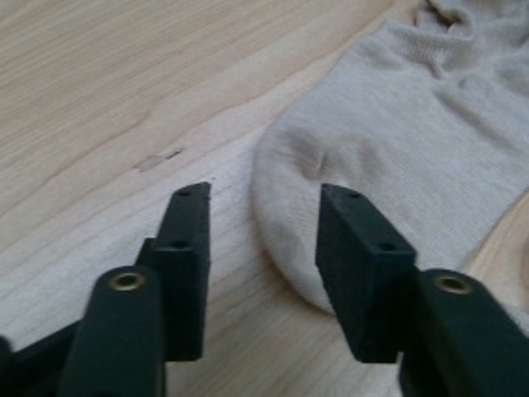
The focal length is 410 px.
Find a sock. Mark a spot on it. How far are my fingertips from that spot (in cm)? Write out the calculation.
Where the fingertips would meet: at (260, 222), depth ≈ 11.4 cm
Sock: at (428, 126), depth ≈ 15.6 cm
Forward = object depth − fingertip depth = 15.6 − 11.4 = 4.2 cm
Right of the fingertips ≈ 6.9 cm
Down from the fingertips ≈ -3.4 cm
Total distance = √(forward² + right² + down²) = √(4.2² + 6.9² + (-3.4)²) = 8.8 cm
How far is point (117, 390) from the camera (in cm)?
4.9
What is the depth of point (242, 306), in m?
0.124
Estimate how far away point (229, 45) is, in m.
0.173
